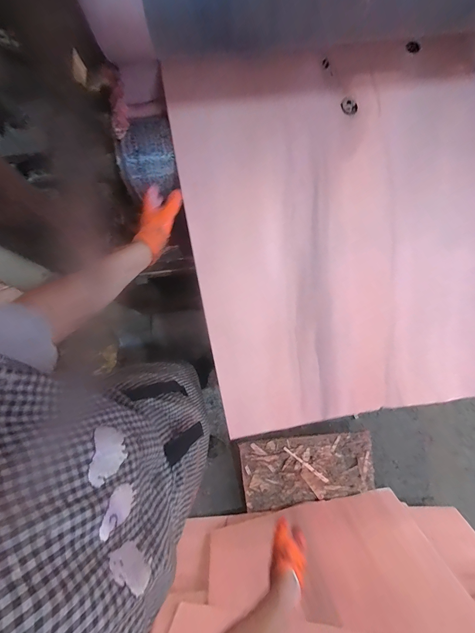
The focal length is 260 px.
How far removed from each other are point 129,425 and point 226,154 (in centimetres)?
67.4

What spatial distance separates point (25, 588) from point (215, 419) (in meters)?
1.250

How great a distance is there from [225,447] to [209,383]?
0.313 metres

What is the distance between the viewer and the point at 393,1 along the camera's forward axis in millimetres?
566

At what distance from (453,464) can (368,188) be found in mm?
1602

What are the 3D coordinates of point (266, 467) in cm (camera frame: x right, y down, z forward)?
(13.7, 67.3, 121.9)

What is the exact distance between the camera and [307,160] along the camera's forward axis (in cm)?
66.5

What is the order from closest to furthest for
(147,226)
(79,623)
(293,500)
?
(79,623) → (147,226) → (293,500)

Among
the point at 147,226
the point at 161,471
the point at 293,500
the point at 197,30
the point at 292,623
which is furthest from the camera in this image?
the point at 293,500

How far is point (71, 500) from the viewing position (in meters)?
0.225

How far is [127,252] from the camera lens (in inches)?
19.89

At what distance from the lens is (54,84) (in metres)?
0.695

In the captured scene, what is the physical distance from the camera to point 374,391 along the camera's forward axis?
30.21 inches

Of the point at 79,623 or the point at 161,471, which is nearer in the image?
the point at 79,623

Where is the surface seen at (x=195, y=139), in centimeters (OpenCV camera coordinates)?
(-10.8, -46.7, 67.0)

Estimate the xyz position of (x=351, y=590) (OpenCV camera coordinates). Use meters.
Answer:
(0.377, 0.896, 0.901)

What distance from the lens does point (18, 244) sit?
645 mm

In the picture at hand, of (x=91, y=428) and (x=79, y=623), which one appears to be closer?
(x=79, y=623)

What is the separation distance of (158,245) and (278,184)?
37.4cm

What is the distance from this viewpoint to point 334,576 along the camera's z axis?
3.116ft

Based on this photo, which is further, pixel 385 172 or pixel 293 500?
pixel 293 500

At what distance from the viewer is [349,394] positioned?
778 mm

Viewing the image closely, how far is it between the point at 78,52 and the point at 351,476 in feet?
5.743
